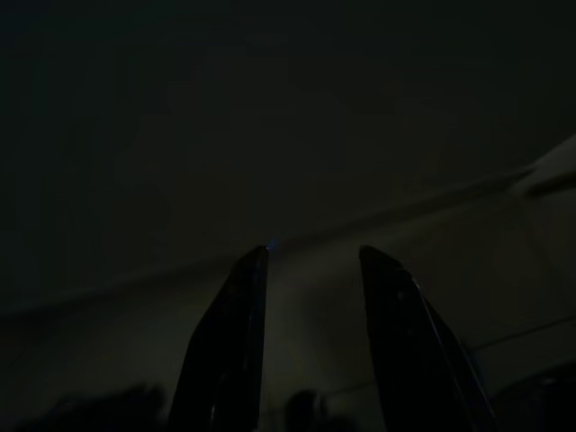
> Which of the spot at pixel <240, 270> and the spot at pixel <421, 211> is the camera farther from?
the spot at pixel <421, 211>
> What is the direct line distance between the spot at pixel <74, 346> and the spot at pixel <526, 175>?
1021 mm
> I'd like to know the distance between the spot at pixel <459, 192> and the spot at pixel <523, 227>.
171 mm
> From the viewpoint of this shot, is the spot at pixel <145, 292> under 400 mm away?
no
